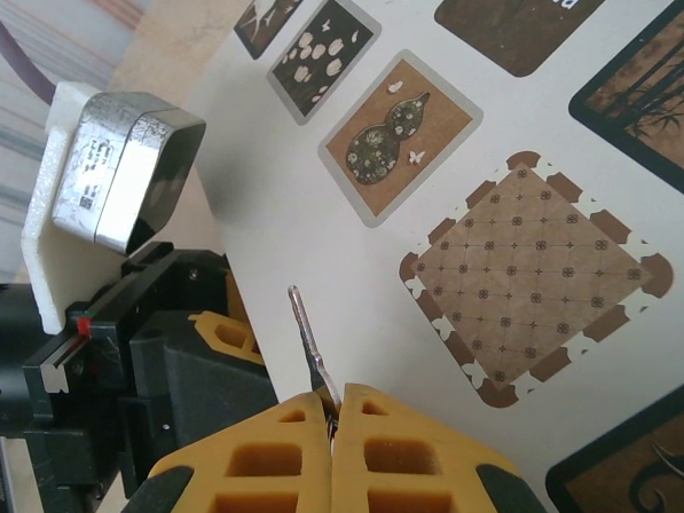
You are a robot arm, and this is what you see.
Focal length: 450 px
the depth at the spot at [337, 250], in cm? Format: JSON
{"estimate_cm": 11.9}

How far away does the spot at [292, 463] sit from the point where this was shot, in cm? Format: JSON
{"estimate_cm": 7.4}

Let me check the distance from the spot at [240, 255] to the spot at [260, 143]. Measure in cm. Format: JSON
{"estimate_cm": 4.1}

